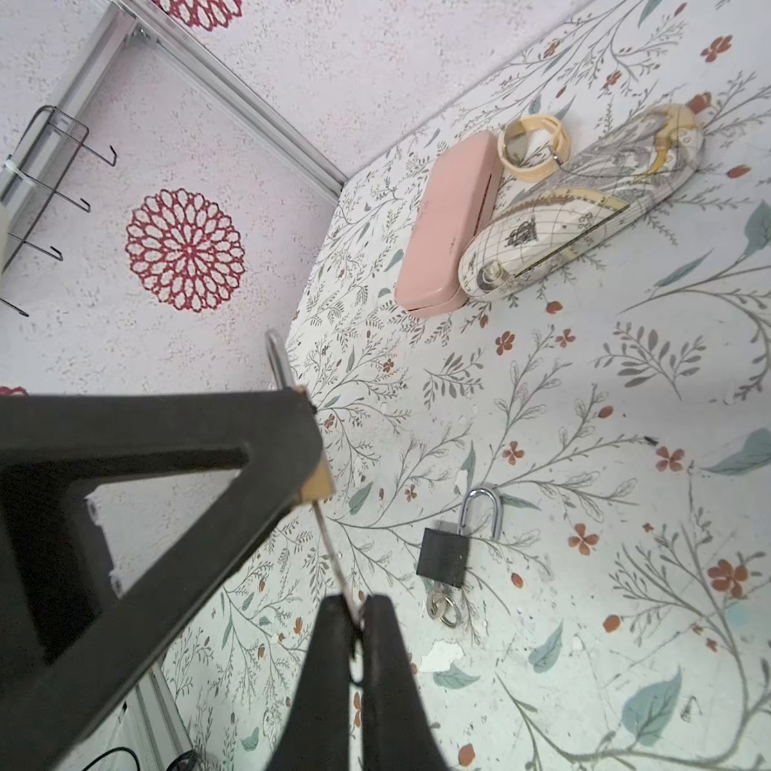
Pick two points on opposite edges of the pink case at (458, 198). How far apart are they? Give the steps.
True span: about 16.7 cm
Edges: (423, 317), (478, 134)
Span in pixels = sqrt((478 - 423)^2 + (317 - 134)^2) = 191 px
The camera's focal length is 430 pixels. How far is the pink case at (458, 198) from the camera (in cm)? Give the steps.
Depth = focal length * true span / span in pixels = 430 * 16.7 / 191 = 37.6 cm
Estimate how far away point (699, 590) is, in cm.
17.7
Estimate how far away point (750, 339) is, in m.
0.198
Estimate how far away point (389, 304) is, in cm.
45.5
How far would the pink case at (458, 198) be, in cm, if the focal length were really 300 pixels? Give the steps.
Depth = focal length * true span / span in pixels = 300 * 16.7 / 191 = 26.2 cm
